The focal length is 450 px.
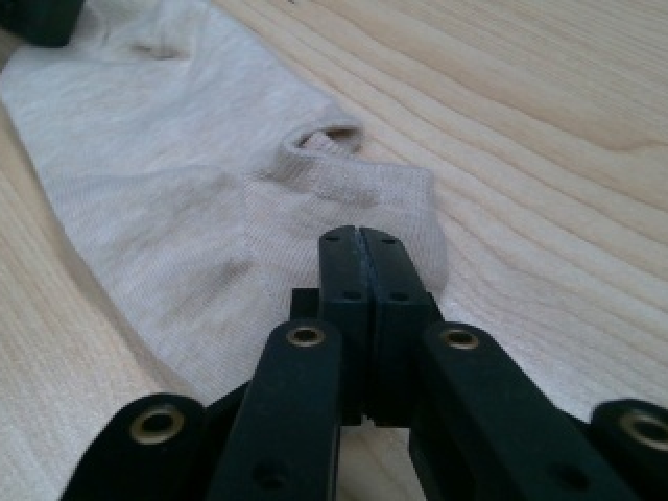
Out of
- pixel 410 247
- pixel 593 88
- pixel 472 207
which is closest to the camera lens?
pixel 410 247

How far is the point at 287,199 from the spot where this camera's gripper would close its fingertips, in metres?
0.03

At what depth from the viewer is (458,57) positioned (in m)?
0.16

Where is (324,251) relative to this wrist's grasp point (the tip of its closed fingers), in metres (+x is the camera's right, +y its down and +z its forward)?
(-0.007, -0.008, -0.020)

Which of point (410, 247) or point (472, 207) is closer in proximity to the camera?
point (410, 247)

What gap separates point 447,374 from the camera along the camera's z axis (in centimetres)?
6.4

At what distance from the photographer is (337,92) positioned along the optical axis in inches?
5.92

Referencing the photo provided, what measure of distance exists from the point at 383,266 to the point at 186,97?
0.309 ft

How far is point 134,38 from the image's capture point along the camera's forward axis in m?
0.16

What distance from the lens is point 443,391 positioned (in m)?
0.06

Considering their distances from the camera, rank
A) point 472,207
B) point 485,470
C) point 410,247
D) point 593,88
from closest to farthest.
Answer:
1. point 485,470
2. point 410,247
3. point 472,207
4. point 593,88

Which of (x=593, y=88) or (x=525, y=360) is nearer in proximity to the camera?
(x=525, y=360)

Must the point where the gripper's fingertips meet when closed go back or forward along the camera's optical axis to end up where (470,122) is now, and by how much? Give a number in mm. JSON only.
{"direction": "forward", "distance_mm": 30}

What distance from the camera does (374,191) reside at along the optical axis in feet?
0.37

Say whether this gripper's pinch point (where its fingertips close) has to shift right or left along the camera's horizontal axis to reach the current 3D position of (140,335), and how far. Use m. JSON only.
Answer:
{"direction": "left", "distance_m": 0.046}

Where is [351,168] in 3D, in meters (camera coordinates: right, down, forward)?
(0.004, -0.021, 0.115)

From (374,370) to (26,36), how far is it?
15.6 cm

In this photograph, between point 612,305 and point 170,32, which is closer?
point 612,305

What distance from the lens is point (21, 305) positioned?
0.11m

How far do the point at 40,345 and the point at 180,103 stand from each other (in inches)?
3.16

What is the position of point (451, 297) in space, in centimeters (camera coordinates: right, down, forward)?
(2.9, 1.2, 11.3)

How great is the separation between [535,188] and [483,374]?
82mm

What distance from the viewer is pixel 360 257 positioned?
3.59 inches

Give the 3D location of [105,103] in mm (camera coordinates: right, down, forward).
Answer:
(-73, -47, 141)

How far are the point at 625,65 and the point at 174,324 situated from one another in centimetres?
16.4

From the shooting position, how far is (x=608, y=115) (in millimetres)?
143
